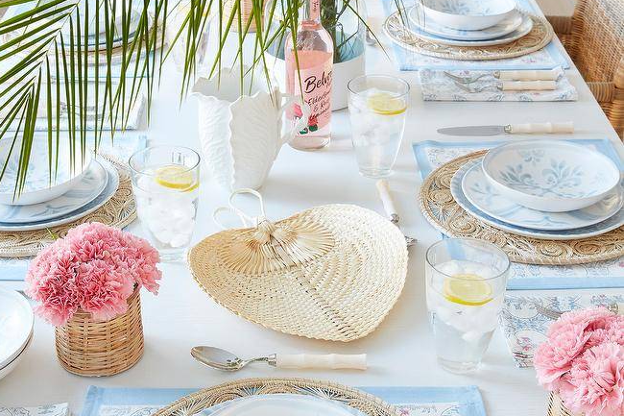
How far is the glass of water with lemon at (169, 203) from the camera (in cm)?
117.4
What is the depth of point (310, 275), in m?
1.153
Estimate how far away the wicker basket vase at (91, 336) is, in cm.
97.9
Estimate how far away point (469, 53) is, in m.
1.766
